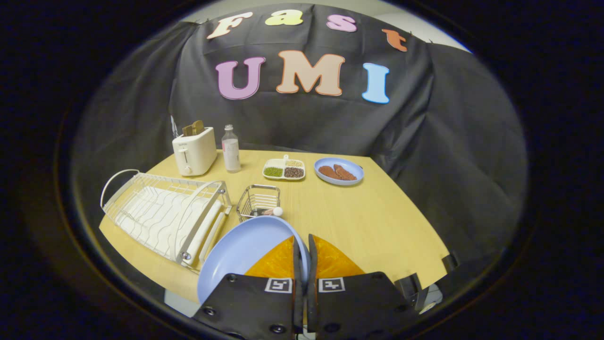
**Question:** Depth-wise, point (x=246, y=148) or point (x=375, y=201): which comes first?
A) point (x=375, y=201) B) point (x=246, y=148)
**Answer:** A)

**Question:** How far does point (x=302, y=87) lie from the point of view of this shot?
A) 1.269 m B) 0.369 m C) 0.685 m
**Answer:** C)

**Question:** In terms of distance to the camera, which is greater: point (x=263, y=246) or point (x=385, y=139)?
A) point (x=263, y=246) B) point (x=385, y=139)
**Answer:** B)

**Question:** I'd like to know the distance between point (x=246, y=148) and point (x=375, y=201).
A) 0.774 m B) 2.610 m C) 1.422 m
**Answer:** A)

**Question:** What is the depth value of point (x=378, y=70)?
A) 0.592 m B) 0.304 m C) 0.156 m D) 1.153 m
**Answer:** A)

